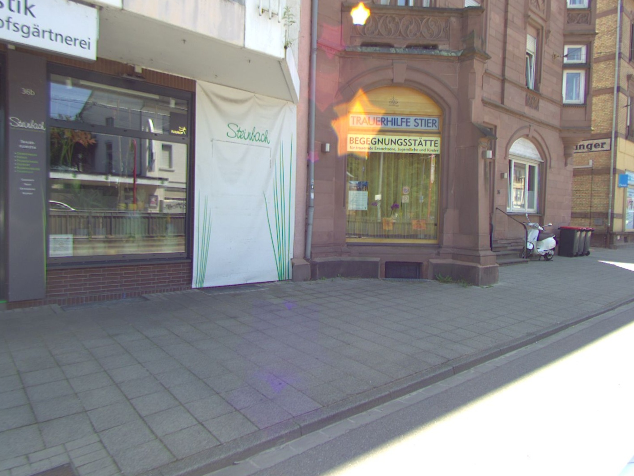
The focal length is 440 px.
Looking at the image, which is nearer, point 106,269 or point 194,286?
point 106,269

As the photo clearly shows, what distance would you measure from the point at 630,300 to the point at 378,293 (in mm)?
4865

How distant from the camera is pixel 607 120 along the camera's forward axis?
22.1 metres

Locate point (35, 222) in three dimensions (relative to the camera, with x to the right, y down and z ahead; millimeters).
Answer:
(-3581, -191, 5495)

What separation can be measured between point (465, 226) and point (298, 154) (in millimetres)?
3812

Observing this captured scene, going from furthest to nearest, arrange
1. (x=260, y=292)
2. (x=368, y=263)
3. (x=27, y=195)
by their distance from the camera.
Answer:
(x=368, y=263) > (x=260, y=292) > (x=27, y=195)

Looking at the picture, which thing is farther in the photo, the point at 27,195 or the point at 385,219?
the point at 385,219

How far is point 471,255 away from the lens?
9.19 m

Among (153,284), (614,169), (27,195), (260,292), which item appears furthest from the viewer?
(614,169)

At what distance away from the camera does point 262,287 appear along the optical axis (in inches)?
299

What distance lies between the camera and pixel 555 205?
54.7ft

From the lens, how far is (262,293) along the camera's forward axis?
276 inches

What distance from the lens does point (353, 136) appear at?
948cm

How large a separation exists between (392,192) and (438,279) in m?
2.13

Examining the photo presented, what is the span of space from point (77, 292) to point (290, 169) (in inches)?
163

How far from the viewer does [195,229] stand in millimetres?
7097

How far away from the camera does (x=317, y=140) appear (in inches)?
347

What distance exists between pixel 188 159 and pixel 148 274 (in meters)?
1.84

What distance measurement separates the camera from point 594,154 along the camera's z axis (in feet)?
74.1

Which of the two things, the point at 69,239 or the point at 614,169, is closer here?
the point at 69,239

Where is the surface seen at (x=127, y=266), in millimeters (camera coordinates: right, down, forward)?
(-2795, 402, 6454)

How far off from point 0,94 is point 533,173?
16.3 meters

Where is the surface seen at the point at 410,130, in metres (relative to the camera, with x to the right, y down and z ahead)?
(2.02, -2.23, 9.61)
